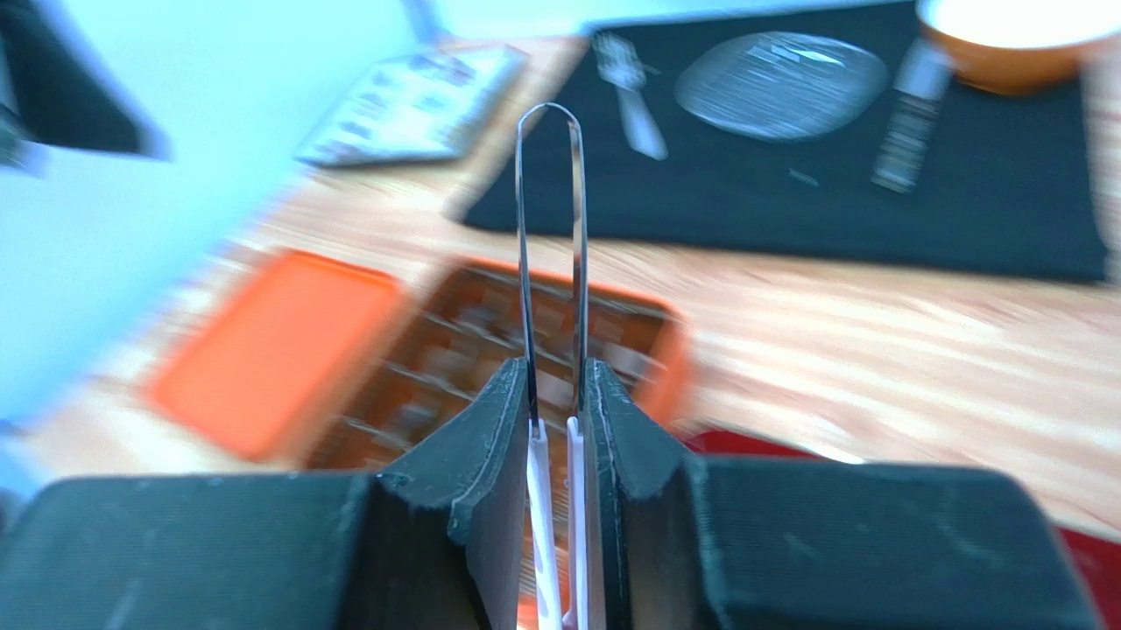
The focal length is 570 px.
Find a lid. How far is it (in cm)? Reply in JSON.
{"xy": [247, 379], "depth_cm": 48.2}
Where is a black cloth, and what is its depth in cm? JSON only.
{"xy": [994, 217], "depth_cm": 36.0}
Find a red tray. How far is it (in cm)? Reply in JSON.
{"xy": [1096, 554], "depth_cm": 24.2}
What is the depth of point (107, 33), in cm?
54.7
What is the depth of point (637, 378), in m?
0.328
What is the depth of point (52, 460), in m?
0.489
